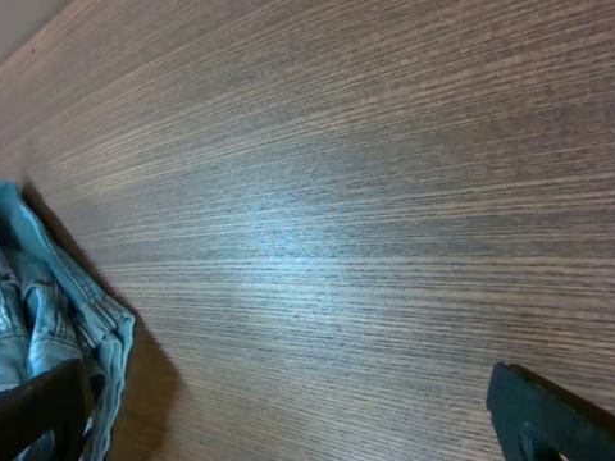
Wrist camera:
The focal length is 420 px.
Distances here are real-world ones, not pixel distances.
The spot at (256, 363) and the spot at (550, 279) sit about 0.13 meters from each other.
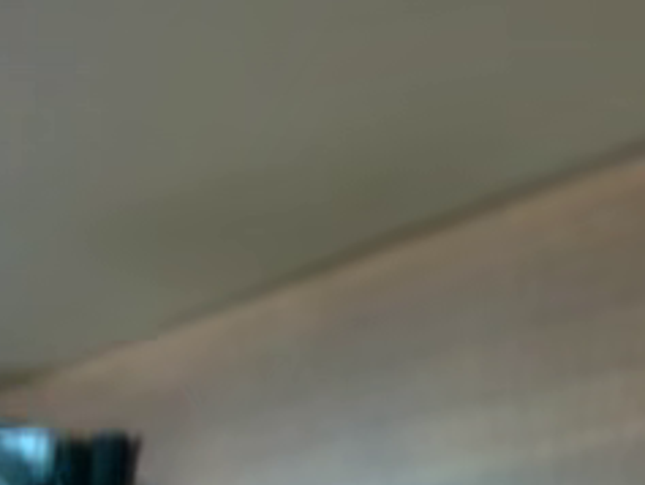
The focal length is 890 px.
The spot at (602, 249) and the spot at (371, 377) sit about 0.17 meters from each other.
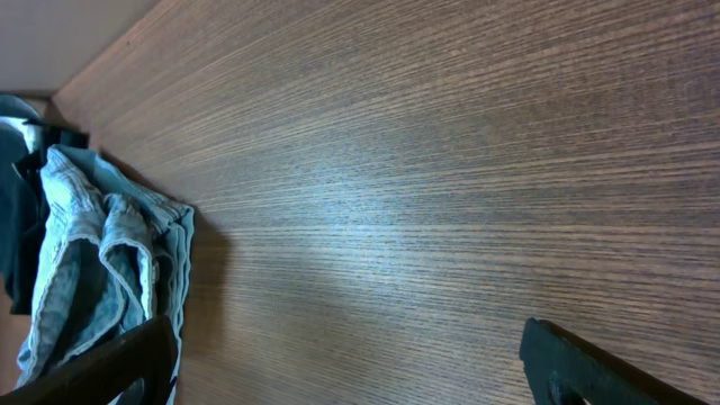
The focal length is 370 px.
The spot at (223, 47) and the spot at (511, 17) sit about 0.22 meters from each other.
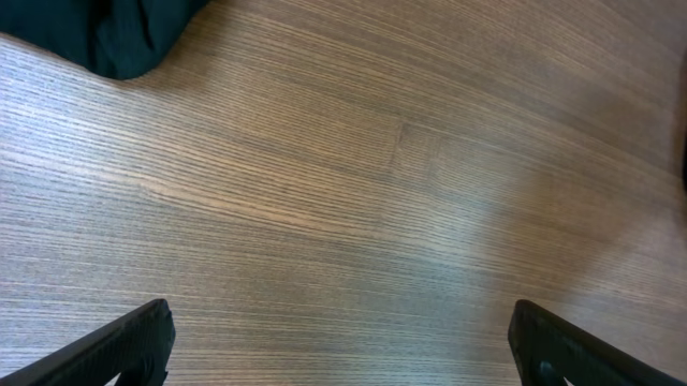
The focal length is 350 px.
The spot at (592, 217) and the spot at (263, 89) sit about 0.34 meters from each other.
